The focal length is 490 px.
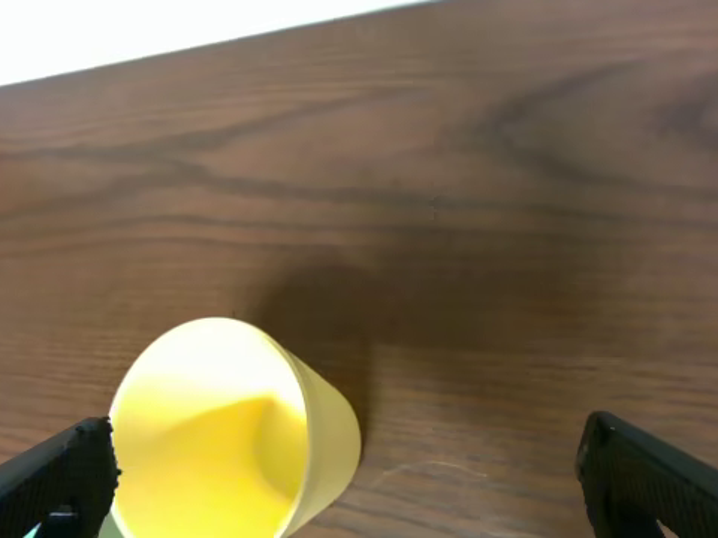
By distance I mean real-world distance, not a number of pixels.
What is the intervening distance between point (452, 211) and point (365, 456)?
0.124 meters

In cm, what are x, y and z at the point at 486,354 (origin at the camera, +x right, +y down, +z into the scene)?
(5.6, 3.8, 21.7)

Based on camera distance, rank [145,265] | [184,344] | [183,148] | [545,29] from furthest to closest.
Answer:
[183,148] > [145,265] > [545,29] > [184,344]

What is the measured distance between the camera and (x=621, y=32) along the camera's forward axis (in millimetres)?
253

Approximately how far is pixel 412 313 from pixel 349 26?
0.196m

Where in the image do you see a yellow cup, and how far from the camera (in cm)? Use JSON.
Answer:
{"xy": [222, 434], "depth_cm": 20.1}

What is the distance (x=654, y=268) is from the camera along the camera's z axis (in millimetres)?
210

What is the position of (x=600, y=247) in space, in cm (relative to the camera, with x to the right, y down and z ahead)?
(10.7, -1.0, 21.9)

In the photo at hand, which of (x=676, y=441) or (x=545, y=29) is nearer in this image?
(x=676, y=441)

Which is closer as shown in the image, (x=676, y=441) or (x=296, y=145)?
(x=676, y=441)

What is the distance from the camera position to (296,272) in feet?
0.851

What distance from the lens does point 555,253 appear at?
22.4cm

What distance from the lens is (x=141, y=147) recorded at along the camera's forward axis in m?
0.330

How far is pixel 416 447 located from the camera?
21.2 centimetres

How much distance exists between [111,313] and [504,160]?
241 millimetres

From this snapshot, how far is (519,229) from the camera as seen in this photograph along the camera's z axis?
0.763 ft

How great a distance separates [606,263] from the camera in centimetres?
21.6

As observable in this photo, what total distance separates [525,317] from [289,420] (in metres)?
0.117
